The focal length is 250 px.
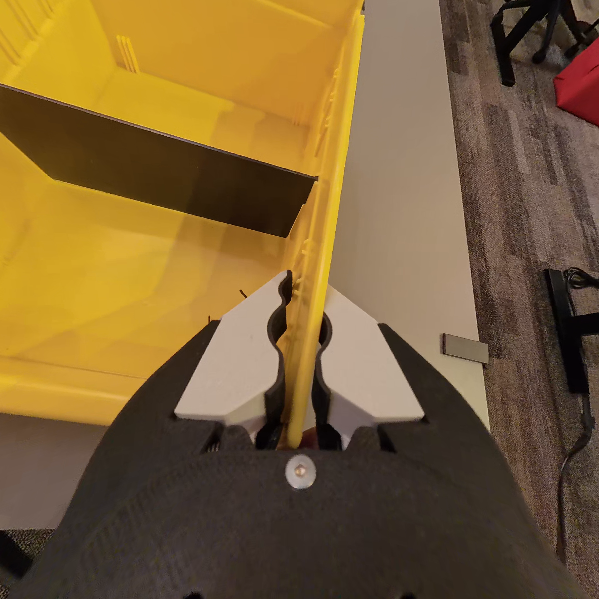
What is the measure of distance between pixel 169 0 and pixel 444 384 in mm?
302

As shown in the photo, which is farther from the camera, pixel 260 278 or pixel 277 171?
pixel 260 278

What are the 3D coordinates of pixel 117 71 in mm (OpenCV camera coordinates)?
(-163, -204, 225)

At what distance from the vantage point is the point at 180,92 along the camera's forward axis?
23.2 cm

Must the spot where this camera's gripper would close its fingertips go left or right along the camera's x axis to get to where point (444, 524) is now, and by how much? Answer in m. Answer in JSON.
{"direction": "right", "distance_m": 0.024}

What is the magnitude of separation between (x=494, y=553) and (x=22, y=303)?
250 mm

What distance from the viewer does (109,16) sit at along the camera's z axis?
19.7cm

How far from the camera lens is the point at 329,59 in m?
0.202

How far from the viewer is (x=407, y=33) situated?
33.8 centimetres

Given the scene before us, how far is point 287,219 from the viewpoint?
187mm

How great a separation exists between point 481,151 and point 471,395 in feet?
5.492

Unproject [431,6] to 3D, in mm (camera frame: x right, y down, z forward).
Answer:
(194, -429, 368)

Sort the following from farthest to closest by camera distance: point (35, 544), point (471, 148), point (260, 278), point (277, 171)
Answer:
point (471, 148)
point (35, 544)
point (260, 278)
point (277, 171)

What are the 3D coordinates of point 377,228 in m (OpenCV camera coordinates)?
(0.075, -0.068, 0.242)

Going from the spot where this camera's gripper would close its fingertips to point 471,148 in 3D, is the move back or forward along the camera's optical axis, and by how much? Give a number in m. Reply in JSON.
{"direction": "forward", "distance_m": 1.199}

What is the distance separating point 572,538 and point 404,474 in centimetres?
152.3

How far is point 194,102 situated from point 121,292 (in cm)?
18.8

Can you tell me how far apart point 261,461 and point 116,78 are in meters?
0.325

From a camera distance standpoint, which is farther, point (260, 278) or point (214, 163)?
point (260, 278)

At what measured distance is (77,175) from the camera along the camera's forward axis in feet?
0.587

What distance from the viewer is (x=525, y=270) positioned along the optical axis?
119.5 cm

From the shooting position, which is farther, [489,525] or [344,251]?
[344,251]

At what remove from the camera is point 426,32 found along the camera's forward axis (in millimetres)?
347

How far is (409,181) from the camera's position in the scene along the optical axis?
26.7cm

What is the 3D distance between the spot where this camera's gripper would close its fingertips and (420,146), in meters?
0.248

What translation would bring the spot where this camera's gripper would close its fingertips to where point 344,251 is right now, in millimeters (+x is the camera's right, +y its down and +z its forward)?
(41, -29, 75)

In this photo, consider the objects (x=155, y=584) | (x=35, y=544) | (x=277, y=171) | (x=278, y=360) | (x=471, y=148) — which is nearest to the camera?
(x=155, y=584)
